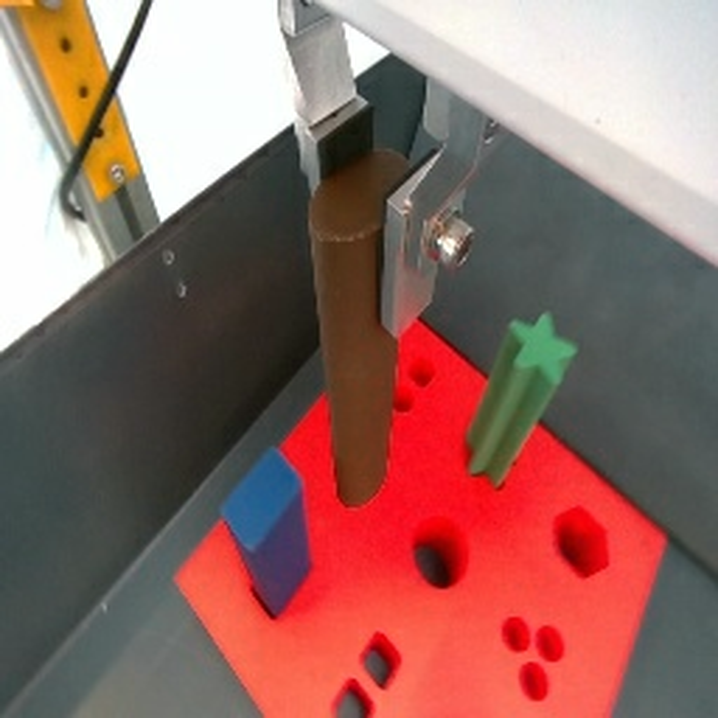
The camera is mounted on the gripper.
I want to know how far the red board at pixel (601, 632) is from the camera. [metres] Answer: 0.265 metres.
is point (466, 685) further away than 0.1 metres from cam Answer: Yes.
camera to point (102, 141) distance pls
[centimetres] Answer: 26.8 centimetres.
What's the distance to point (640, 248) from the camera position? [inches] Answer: 13.2 inches.
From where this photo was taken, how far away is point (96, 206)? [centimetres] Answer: 28.6 centimetres.
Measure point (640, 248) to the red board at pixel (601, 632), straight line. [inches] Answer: 8.4 inches.
